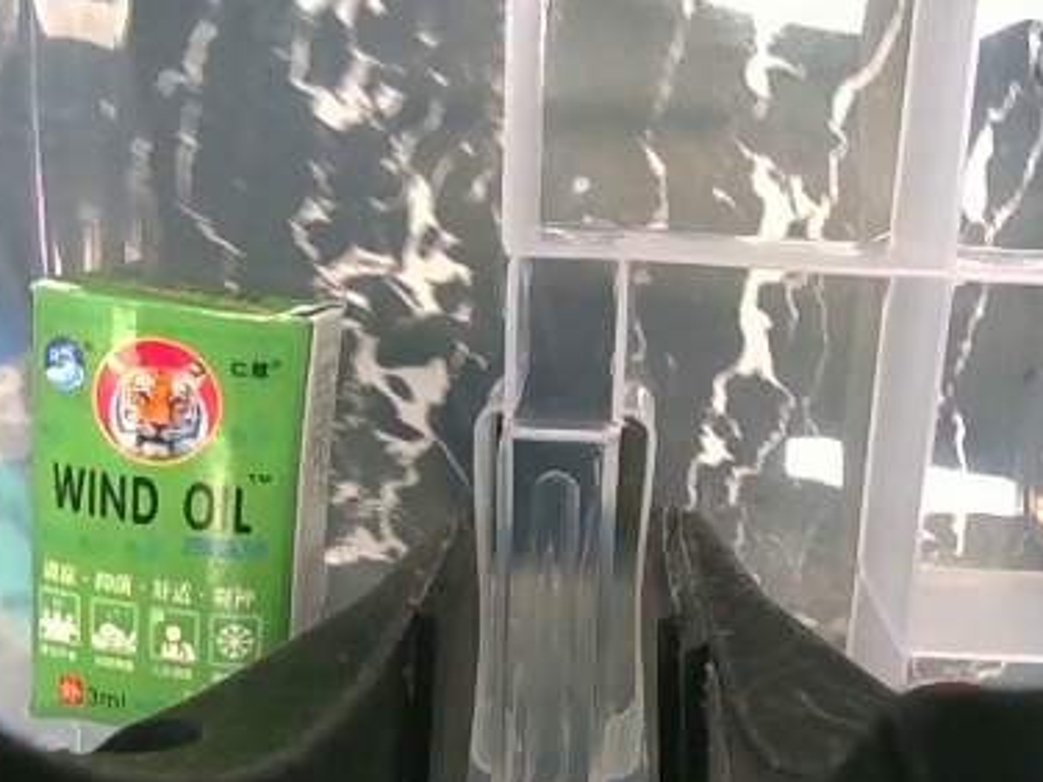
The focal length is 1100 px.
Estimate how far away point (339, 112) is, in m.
0.306
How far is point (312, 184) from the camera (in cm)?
30.8
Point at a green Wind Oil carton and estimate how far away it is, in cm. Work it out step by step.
Location: (181, 494)
Endpoints: (31, 497), (322, 516)
Size in pixels = √((322 - 31)² + (516 - 497)²) = 292 px
True size ≈ 3.4 cm
Depth = focal length × true size / size in pixels = 1100 × 3.4 / 292 = 12.8 cm
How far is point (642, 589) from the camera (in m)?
0.145
